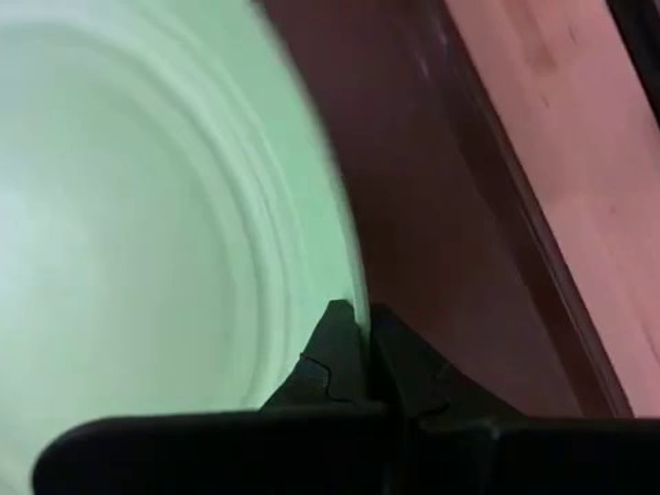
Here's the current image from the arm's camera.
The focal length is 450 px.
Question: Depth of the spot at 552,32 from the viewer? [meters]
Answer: It's roughly 0.260 m from the lens.

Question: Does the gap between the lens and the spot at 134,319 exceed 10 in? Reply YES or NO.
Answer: NO

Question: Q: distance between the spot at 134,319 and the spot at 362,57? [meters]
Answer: Best guess: 0.206 m.

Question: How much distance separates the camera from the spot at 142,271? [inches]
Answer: Its depth is about 6.0 in.

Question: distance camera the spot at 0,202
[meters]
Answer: Roughly 0.157 m.

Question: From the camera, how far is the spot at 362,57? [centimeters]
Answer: I'd say 27.5 cm.

